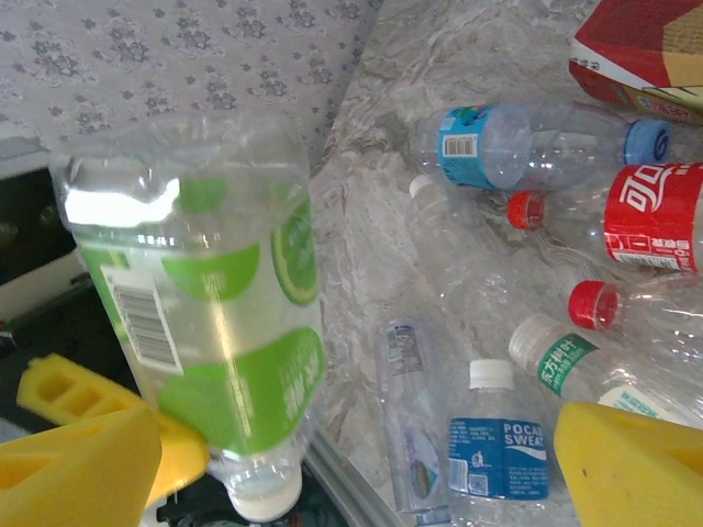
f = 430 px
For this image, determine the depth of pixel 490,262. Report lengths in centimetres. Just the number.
38.1
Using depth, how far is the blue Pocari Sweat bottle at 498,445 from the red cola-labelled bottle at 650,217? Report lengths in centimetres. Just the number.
16.2
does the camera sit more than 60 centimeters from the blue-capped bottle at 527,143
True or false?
false
